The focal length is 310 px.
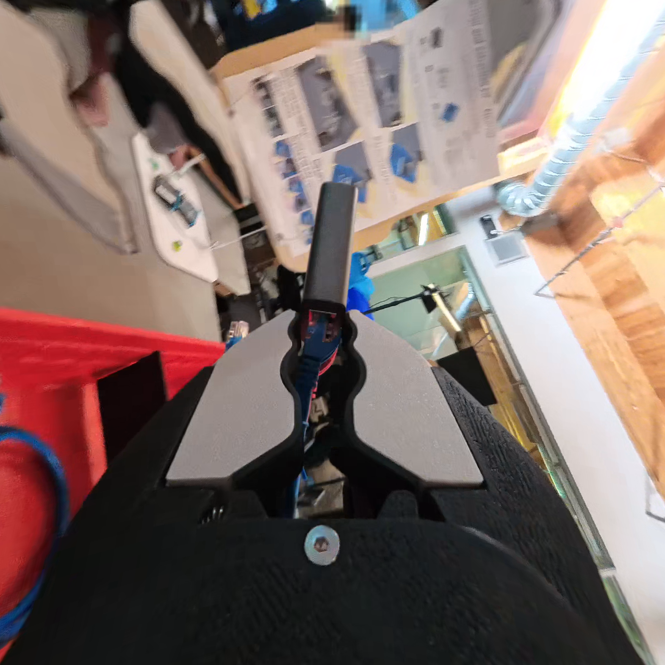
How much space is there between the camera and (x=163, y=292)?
1.432 feet

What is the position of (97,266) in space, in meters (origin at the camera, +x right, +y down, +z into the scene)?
(-0.267, -0.074, 0.339)

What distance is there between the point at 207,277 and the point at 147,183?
0.560 ft

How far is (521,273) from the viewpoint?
380.0cm

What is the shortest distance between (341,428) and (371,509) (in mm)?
1769

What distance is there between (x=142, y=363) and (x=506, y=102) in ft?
2.53

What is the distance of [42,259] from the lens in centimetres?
27.9

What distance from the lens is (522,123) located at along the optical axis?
273.7 cm

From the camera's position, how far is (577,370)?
11.276 ft

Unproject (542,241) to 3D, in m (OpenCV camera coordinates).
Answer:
(2.539, -1.097, 3.784)

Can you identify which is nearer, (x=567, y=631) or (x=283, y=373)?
(x=567, y=631)

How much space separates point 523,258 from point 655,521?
2.94 m

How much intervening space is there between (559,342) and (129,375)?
426.7 centimetres

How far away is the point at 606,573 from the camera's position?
9.737 feet

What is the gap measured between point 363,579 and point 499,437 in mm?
46

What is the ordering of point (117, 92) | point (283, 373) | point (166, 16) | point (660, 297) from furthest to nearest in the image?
point (660, 297), point (117, 92), point (166, 16), point (283, 373)

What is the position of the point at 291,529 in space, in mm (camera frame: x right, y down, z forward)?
(-7, 34, 51)

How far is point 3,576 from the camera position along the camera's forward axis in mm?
188

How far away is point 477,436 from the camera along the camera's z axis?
7.4cm

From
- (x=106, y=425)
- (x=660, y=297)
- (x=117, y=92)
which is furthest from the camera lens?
(x=660, y=297)

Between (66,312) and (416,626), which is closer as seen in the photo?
(416,626)

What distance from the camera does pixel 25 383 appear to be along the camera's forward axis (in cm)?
22.7

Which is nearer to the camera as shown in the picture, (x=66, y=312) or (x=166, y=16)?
(x=166, y=16)
